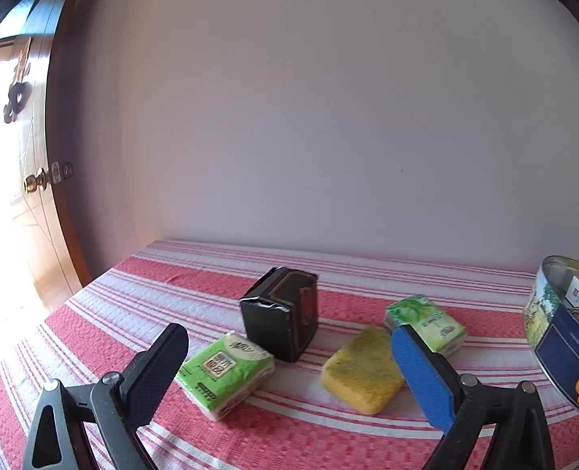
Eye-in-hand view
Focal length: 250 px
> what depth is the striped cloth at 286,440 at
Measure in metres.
About 0.126 metres
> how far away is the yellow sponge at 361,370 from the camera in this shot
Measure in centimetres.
About 15.6 centimetres
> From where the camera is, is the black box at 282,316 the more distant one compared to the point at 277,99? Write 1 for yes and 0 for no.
0
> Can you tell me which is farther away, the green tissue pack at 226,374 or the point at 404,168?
The point at 404,168
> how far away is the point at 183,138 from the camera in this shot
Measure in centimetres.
About 40.8 centimetres
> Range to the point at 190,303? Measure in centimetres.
About 28.1 centimetres
